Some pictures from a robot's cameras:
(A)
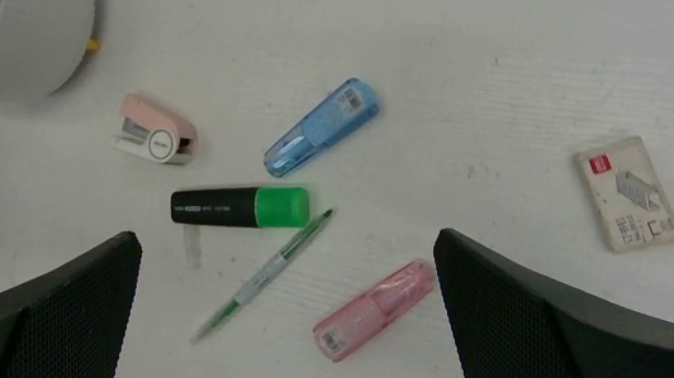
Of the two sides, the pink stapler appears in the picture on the left.
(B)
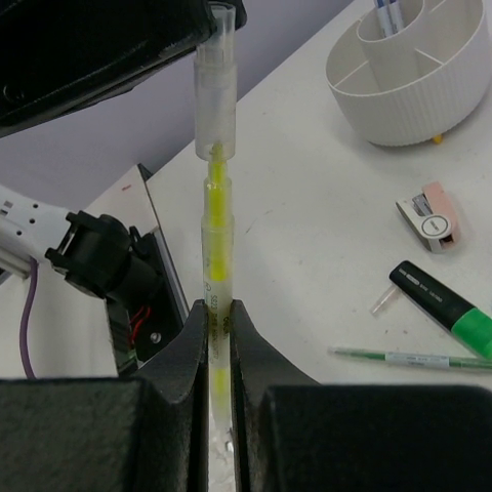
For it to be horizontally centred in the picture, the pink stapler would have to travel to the left.
